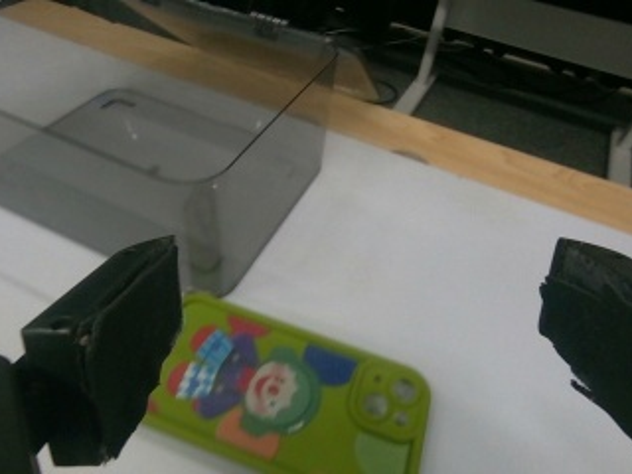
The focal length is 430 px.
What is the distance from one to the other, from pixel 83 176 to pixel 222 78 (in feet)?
0.664

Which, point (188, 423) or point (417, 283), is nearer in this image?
point (188, 423)

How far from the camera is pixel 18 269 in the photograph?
266 millimetres

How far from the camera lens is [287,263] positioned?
0.287m

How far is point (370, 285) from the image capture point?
282 mm

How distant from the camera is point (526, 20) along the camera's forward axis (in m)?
1.400

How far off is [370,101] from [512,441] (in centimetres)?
35.3

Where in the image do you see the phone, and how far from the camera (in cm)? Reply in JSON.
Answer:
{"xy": [295, 394], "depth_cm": 21.9}

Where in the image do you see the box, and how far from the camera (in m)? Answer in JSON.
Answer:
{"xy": [145, 139], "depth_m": 0.361}

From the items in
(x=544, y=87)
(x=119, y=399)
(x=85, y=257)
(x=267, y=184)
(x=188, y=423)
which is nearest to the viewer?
(x=119, y=399)

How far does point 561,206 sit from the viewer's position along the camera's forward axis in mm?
385

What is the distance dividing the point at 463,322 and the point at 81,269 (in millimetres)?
242

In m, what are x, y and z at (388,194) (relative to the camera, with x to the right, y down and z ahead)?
(0.057, -0.034, 0.341)

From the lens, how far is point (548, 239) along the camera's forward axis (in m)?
0.325

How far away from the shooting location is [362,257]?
29.7 centimetres

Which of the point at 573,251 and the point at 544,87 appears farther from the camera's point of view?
the point at 544,87

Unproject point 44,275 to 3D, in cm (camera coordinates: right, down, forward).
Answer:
(-16.8, 2.4, 26.5)

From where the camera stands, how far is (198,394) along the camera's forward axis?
0.215 metres

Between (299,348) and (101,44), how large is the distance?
32.3cm
